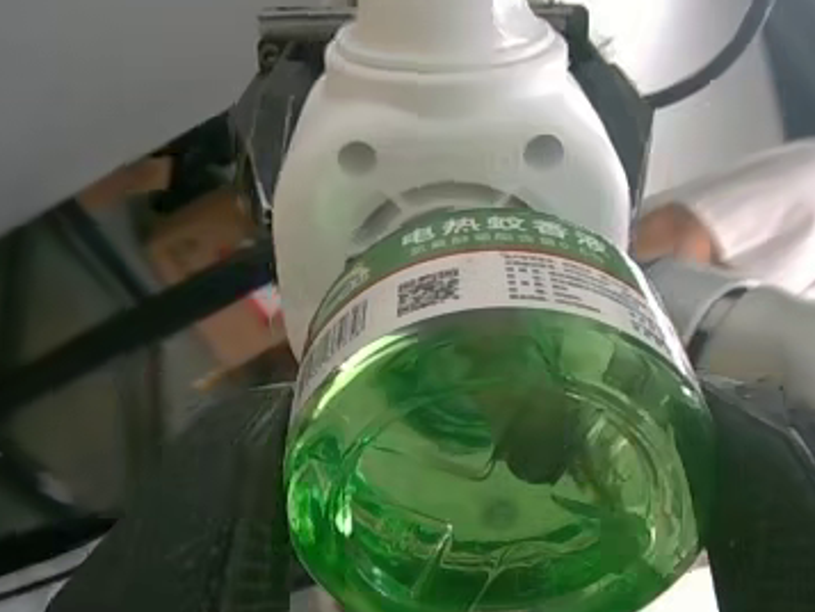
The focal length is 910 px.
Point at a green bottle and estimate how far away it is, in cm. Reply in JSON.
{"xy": [501, 444], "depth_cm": 8.7}
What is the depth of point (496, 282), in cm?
8.4
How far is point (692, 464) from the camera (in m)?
0.09
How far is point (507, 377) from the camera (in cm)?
8.3
